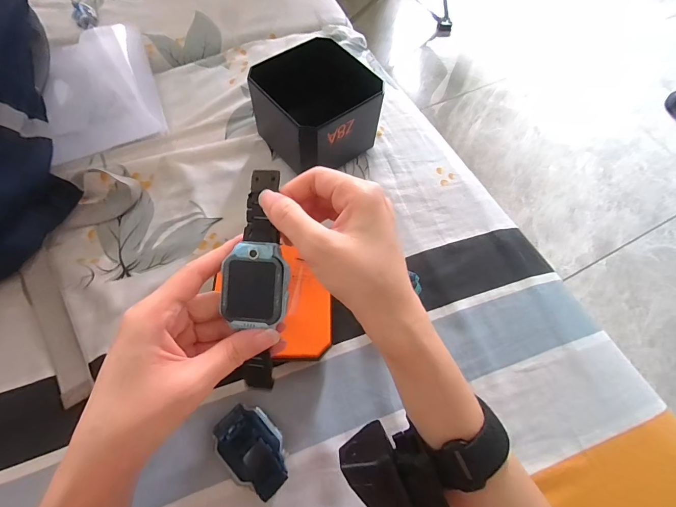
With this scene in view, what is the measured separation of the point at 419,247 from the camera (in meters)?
0.35

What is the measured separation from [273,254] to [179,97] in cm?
33.5

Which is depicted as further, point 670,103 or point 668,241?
point 670,103

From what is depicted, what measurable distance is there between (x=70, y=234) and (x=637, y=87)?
5.119 feet

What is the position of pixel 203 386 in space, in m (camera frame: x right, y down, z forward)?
(-0.073, 0.072, 0.187)

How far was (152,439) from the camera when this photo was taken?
7.19 inches

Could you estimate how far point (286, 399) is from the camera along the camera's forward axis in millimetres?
285

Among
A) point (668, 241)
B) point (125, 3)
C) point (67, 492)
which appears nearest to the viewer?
point (67, 492)

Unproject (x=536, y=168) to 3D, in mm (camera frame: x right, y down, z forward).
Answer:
(530, -226, 914)

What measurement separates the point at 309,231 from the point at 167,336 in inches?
3.92

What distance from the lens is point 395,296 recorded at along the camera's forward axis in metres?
0.19

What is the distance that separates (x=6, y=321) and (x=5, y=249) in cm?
6.4

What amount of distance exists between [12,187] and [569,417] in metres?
0.51

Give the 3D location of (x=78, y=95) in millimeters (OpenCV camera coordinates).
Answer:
(-320, -195, 423)

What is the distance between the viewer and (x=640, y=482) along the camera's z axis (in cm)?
33.2

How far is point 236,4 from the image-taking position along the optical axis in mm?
537

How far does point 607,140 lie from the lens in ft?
3.27

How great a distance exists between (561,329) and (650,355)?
598 millimetres

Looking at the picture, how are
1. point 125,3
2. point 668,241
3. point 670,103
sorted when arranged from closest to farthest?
1. point 125,3
2. point 668,241
3. point 670,103

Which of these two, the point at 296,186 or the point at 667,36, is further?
the point at 667,36

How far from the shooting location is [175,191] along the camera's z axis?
367 mm

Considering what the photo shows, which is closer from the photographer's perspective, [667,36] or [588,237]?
[588,237]

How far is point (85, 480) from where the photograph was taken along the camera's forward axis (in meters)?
0.17
